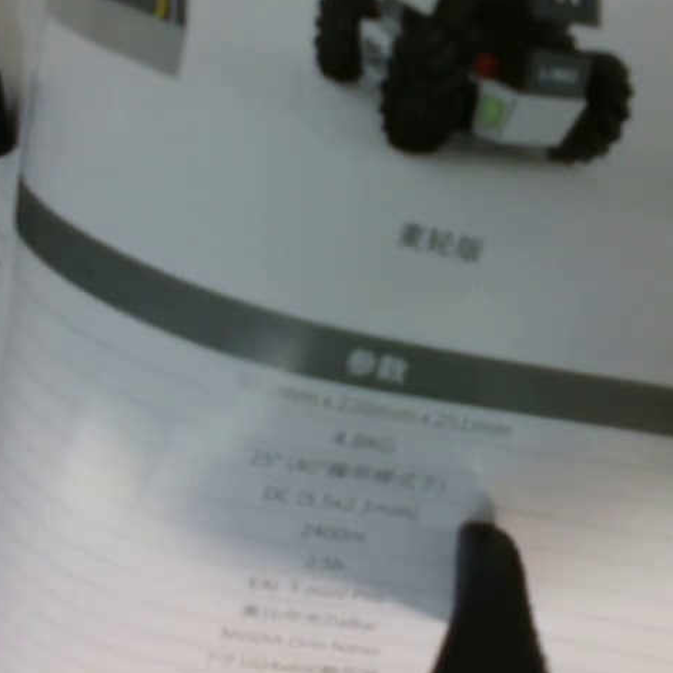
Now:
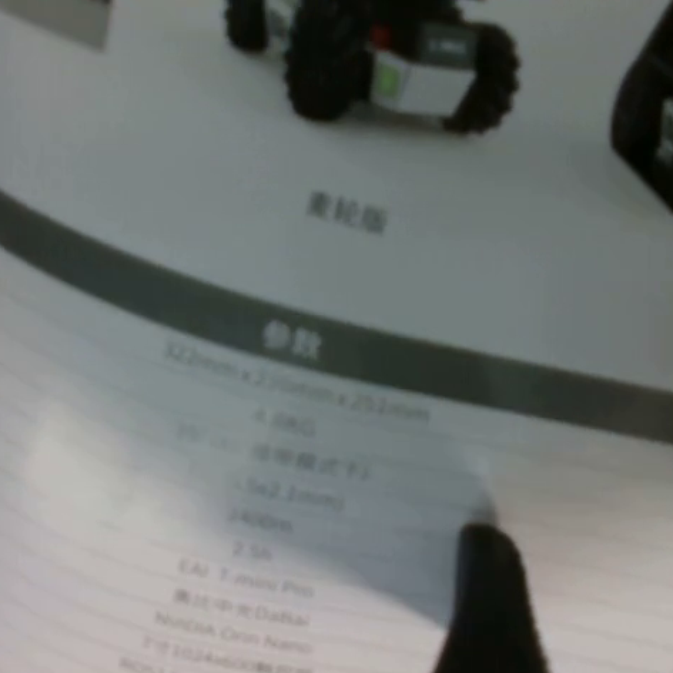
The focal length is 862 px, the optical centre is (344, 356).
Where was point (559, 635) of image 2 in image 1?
out of view
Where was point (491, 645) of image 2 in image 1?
on the gripper
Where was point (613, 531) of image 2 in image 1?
out of view
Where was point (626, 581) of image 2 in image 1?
out of view
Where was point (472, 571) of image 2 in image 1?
on the gripper
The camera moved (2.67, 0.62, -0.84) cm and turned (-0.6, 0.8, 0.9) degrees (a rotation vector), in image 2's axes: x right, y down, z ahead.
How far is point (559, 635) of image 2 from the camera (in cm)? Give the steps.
Same point in image 1: out of view, so can't triangulate
Estimated depth ≈ 13.4 cm
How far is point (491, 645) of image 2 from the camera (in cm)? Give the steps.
Same point in image 1: it moves with the camera, so can't triangulate
Estimated depth ≈ 8.5 cm
